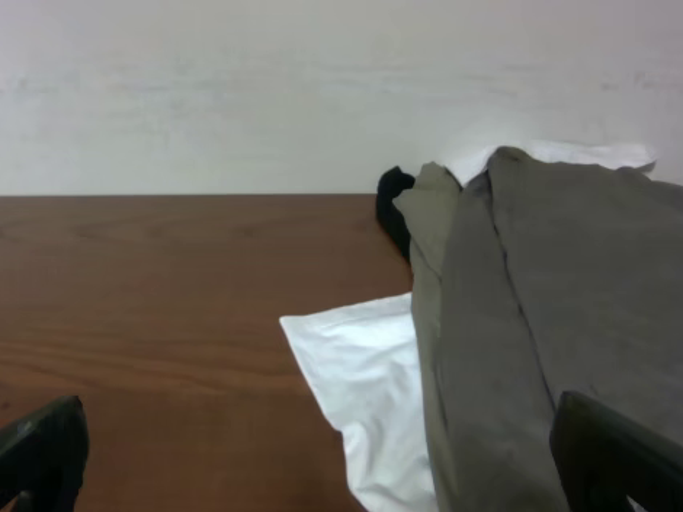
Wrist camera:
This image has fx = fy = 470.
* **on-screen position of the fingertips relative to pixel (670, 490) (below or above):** above
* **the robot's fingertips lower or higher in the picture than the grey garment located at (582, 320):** lower
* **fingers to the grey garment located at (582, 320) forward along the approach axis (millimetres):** 204
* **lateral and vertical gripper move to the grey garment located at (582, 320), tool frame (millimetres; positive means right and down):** [181, 100]
